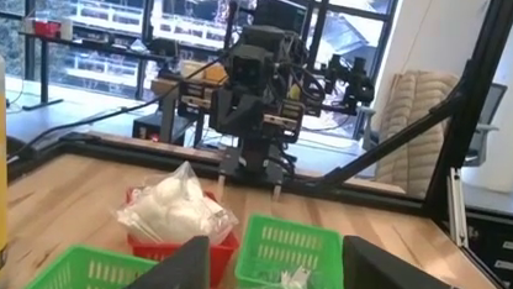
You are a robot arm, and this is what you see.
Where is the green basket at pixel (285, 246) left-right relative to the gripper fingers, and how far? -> right by 3.9 centimetres
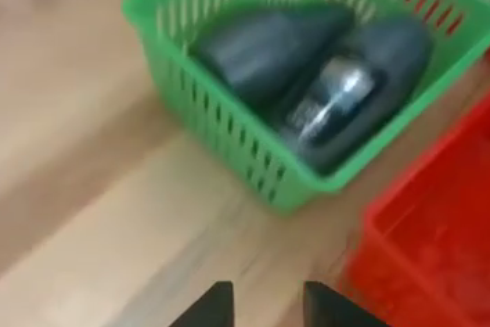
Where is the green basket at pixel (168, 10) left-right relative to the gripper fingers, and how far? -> left by 3.9 centimetres
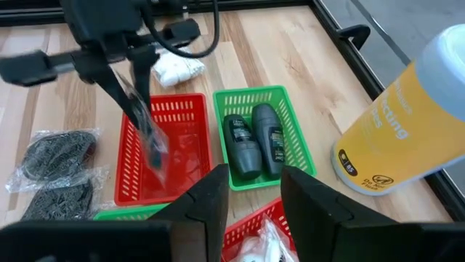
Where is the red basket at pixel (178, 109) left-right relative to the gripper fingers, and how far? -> left by 9.4 centimetres
